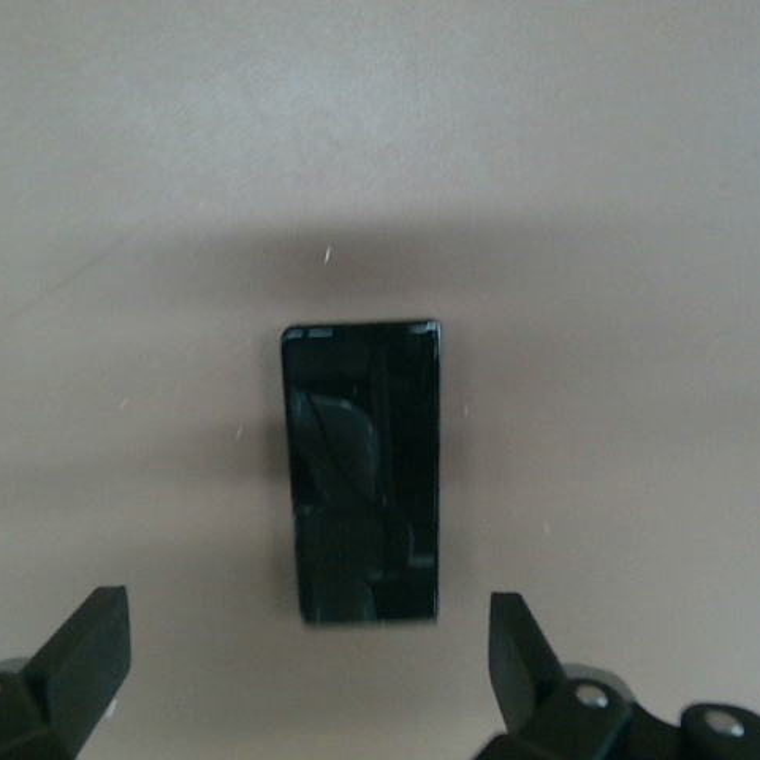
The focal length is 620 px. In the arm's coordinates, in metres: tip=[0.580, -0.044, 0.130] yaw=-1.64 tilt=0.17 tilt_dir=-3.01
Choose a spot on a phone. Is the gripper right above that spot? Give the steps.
Phone: pixel (361, 469)
Going straight down, the gripper lands at: (319, 440)
Error right in the picture ≈ 0.019 m
Error up in the picture ≈ -0.015 m
Picture right, in the arm's axes = (cos(yaw), sin(yaw)) = (cos(-1.64), sin(-1.64)) = (-0.069, -0.998)
Picture up, in the arm's axes = (-sin(yaw), cos(yaw)) = (0.998, -0.069)
Move = error right * picture right + error up * picture up = 0.019 * (-0.069, -0.998) + (-0.015) * (0.998, -0.069) = (-0.016, -0.018) m
Target = tip + move = (0.580, -0.044) + (-0.016, -0.018) = (0.564, -0.062) m
Length of the move = sqrt((-0.016)^2 + (-0.018)^2) = 0.024 m
Lined up (within 0.02 m)? 0.024 >= 0.02, so no
